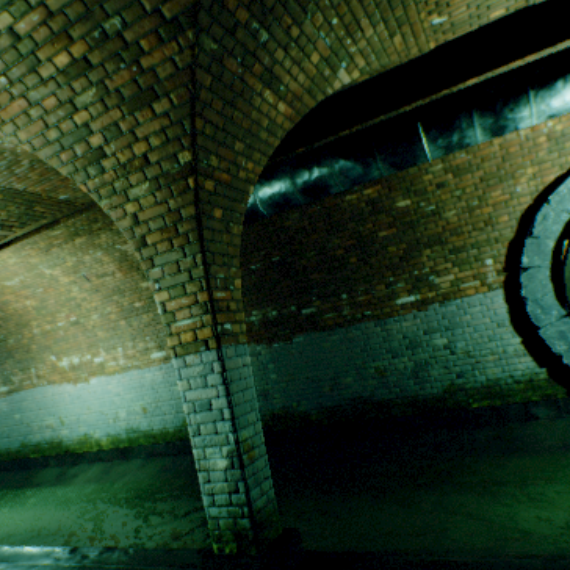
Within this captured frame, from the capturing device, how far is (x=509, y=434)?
7275mm

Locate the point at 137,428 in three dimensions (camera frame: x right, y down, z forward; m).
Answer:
(-3.19, 3.08, 10.22)

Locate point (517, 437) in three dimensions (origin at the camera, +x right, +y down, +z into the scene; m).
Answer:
(3.12, 2.12, 7.18)

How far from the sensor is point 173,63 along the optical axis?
3.29 meters

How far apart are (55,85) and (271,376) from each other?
6553 mm

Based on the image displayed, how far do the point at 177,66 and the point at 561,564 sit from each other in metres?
4.06

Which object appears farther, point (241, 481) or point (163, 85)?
point (241, 481)

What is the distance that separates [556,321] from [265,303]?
173 inches

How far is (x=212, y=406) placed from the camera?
3.81 m

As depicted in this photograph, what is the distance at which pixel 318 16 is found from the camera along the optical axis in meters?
4.03

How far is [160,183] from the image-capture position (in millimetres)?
3752

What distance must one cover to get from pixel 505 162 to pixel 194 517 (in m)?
6.59

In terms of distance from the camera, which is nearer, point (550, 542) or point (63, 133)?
point (63, 133)

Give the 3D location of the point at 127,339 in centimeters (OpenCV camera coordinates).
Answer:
(-338, 117, 1027)

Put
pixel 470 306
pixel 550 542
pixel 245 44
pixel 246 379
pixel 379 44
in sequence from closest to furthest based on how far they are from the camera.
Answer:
pixel 245 44 < pixel 246 379 < pixel 550 542 < pixel 379 44 < pixel 470 306

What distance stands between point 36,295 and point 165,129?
8304 mm

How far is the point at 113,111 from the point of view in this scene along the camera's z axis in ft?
11.6

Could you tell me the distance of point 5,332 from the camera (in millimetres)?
11332

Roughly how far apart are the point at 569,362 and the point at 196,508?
566 centimetres

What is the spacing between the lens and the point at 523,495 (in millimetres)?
5914

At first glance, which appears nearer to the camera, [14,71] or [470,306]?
[14,71]

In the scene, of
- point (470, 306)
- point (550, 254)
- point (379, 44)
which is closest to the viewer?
point (379, 44)

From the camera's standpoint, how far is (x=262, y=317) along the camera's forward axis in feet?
29.9
